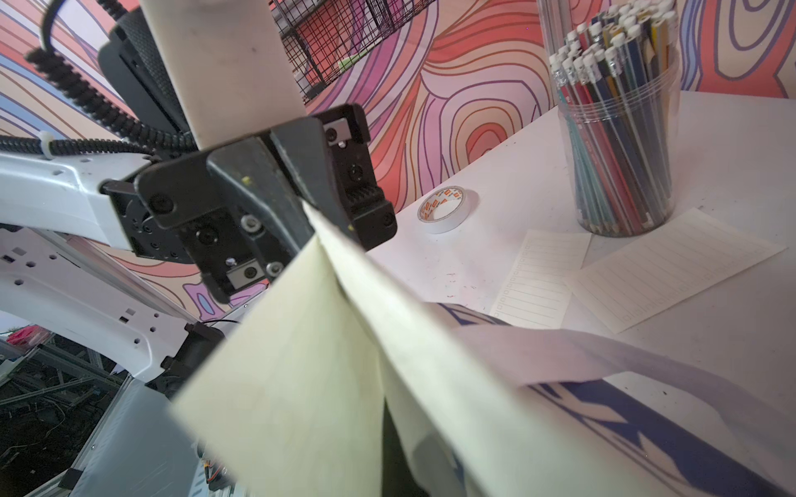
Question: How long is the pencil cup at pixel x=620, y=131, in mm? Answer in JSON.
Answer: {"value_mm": 177}

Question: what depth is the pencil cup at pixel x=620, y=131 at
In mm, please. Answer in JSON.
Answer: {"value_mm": 244}

